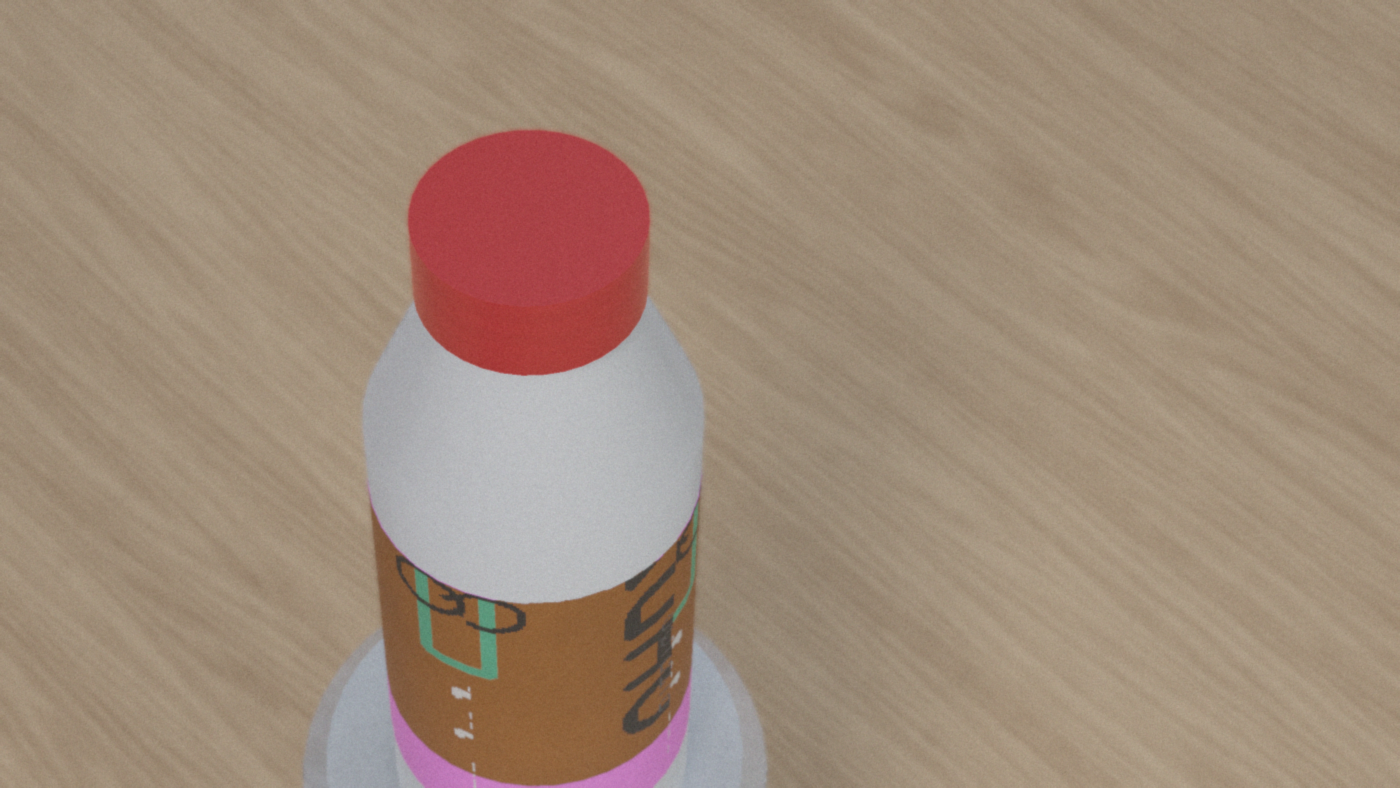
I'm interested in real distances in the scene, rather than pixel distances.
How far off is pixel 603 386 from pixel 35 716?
1.281 ft

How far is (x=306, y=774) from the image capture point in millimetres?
436

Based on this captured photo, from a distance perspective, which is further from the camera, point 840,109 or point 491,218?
point 840,109

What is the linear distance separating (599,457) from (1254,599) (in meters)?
0.415

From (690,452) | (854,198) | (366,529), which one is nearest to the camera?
(690,452)

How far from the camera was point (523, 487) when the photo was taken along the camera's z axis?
35.0 cm

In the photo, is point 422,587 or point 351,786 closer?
point 422,587

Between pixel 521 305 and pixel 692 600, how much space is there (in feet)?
0.257

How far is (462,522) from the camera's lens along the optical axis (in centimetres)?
35.5

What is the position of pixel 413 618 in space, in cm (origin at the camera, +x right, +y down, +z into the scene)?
(-3.9, 3.1, 37.9)

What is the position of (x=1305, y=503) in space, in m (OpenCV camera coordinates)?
(0.165, 0.030, 0.752)

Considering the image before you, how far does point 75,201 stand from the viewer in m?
0.809

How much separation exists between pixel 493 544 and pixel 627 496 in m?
0.018

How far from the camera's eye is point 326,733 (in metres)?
0.438

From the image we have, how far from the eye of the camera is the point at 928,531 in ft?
2.433

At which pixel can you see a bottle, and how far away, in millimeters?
[535,480], 350 millimeters

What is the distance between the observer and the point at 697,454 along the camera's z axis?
36.7cm

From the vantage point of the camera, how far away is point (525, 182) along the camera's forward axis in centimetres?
34.4
